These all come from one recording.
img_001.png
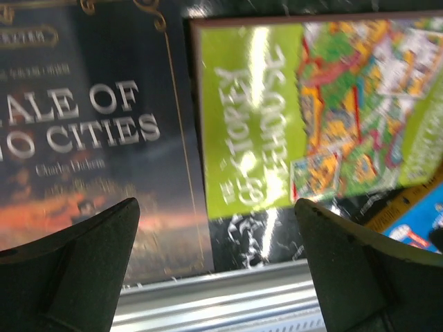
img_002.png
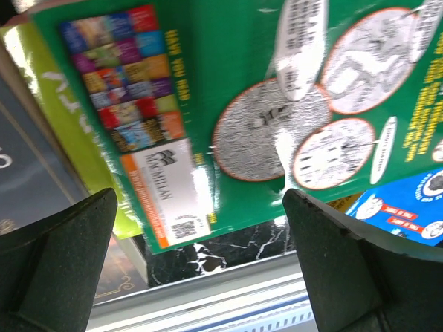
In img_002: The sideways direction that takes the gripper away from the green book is right.
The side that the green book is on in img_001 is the right.
